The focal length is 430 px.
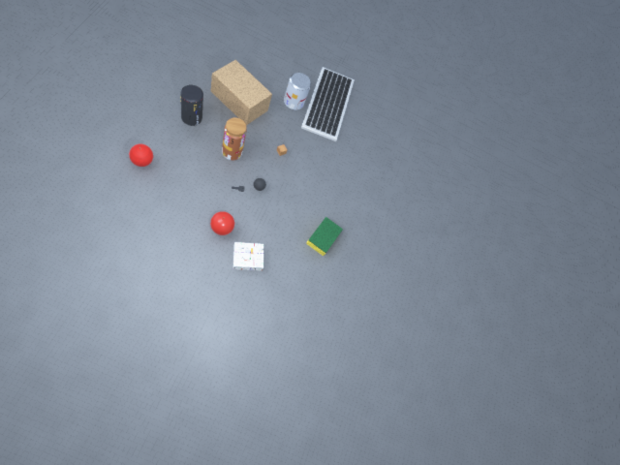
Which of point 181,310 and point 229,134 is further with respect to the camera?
point 229,134

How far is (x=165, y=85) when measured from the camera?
1.43m

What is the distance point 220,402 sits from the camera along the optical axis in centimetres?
109.1

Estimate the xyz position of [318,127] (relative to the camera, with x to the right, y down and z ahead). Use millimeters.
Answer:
(29, -365, 1501)

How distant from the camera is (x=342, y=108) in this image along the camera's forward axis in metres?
1.56

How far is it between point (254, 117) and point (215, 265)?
0.53 metres

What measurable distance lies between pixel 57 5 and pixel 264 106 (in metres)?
0.77

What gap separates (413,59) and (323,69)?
16.87 inches

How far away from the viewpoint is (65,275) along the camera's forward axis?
3.665 feet

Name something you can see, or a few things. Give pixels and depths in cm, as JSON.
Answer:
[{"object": "box", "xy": [240, 92], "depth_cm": 138.7}, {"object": "can", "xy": [296, 91], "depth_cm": 143.9}, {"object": "jar", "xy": [233, 139], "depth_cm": 127.2}]

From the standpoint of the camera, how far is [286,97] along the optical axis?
149.4 centimetres

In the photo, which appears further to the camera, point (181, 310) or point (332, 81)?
point (332, 81)

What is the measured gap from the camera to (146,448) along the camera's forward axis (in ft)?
3.32

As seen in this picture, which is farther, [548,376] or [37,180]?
[548,376]

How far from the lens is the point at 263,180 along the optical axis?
1335mm

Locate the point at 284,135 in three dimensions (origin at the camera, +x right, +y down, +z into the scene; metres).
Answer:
(-0.087, -0.331, 1.472)

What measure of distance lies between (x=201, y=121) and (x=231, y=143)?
7.14 inches

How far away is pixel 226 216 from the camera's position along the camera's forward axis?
1229 mm
